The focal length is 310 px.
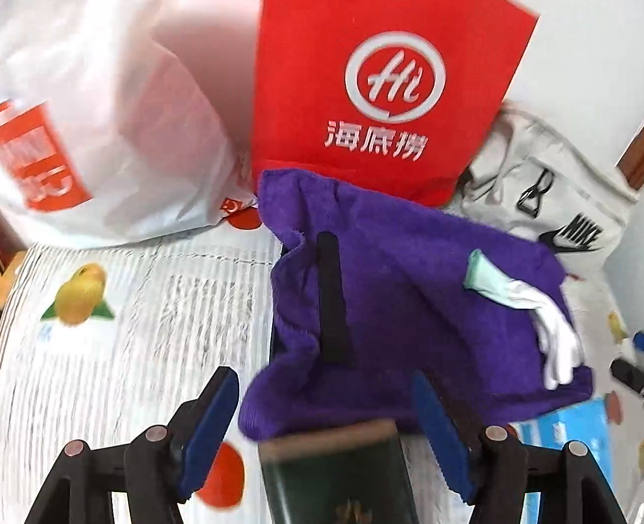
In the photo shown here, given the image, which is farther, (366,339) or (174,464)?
(366,339)

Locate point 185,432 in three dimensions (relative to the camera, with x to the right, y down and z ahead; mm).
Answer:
(-38, 46, 69)

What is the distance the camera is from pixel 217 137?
0.808ft

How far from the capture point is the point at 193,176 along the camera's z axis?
0.765ft

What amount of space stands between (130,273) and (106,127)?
145 mm

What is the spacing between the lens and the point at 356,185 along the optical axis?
300mm

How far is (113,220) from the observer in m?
0.203

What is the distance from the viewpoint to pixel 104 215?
0.635ft

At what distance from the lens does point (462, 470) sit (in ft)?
0.194

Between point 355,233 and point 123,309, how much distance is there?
8.96 inches

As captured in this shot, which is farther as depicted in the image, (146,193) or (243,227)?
(243,227)

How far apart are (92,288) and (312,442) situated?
0.758 ft

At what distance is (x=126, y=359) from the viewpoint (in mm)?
195

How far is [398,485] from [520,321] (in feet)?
0.805

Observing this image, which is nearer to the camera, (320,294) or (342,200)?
(320,294)

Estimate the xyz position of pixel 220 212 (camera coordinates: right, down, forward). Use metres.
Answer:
(-0.099, -0.049, 0.287)

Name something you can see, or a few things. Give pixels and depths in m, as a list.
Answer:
- purple towel [405,306]: 0.264 m
- mint cuff [488,280]: 0.288 m
- black strap [331,300]: 0.253 m
- white plastic bag [92,111]: 0.123 m
- red paper bag [381,71]: 0.210 m
- dark green book [346,505]: 0.118 m

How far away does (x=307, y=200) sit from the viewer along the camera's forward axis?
0.934ft
